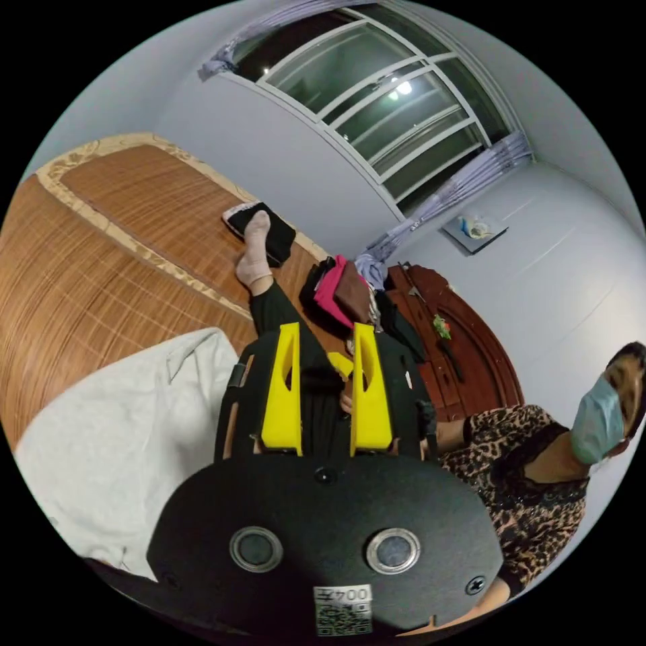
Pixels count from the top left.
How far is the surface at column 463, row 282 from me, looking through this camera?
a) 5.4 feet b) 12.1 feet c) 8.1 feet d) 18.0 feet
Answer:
a
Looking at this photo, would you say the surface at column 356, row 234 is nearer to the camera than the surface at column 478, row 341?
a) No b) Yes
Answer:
a
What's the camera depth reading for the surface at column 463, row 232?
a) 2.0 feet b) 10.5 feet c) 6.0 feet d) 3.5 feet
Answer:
c
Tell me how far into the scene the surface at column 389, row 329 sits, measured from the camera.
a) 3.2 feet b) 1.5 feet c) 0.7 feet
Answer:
a
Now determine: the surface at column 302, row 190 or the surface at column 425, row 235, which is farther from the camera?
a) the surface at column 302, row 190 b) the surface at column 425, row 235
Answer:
b
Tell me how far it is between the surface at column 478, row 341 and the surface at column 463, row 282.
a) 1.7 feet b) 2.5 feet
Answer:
b
